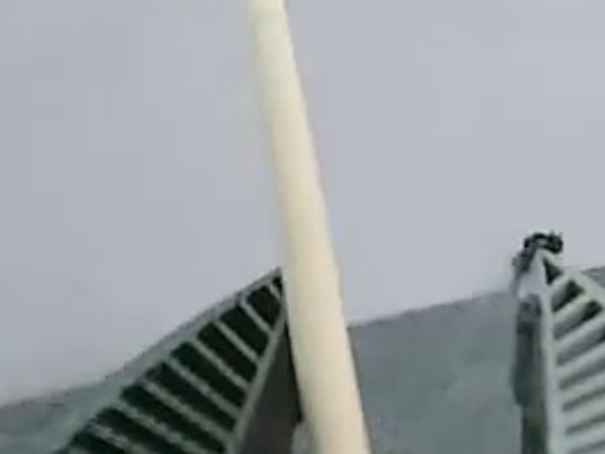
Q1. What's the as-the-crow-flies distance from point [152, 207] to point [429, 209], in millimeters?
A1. 147mm

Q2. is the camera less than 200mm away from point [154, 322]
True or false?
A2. false

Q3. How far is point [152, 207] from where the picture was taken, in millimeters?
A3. 474mm

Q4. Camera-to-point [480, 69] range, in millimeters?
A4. 498mm

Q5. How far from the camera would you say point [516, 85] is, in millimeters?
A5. 511mm

